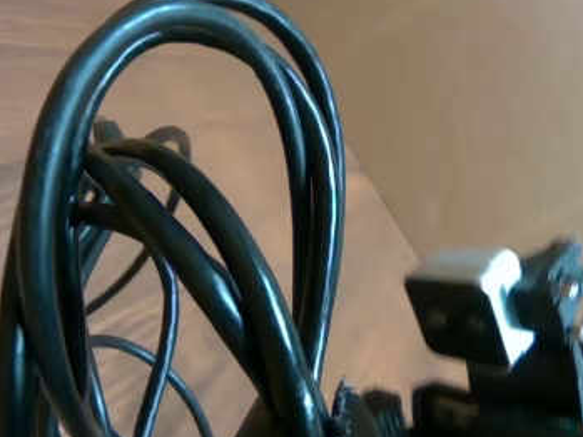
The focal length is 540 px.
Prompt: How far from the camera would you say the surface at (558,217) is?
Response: 31.1 inches

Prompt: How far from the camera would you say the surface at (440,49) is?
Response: 31.3 inches

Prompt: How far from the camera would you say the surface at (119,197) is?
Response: 3.3 inches

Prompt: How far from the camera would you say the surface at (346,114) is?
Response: 34.6 inches

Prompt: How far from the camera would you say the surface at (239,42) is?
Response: 3.9 inches

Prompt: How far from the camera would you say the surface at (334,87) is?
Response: 34.4 inches

